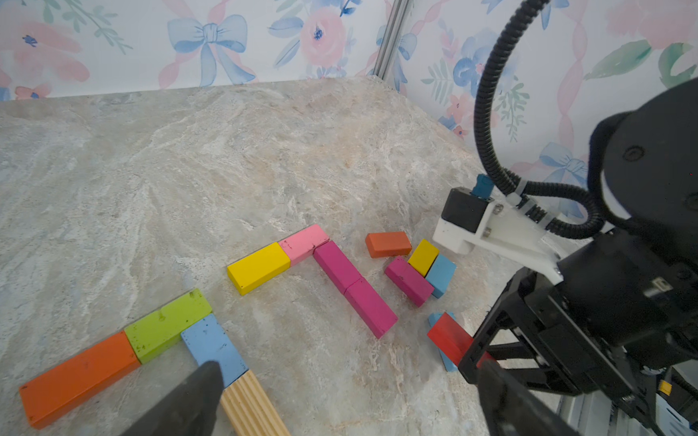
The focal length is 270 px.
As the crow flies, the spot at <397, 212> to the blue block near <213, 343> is 29 centimeters.
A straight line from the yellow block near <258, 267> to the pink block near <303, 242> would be 6 centimeters long.
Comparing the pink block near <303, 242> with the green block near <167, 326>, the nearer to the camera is the green block.
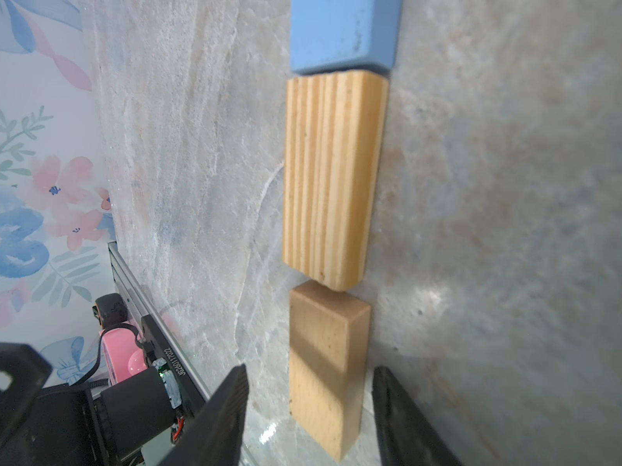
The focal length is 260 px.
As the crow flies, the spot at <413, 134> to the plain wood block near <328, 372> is 8 centimeters.
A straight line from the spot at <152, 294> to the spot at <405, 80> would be 34 centimeters long.
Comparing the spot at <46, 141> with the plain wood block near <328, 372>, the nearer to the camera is the plain wood block near <328, 372>.
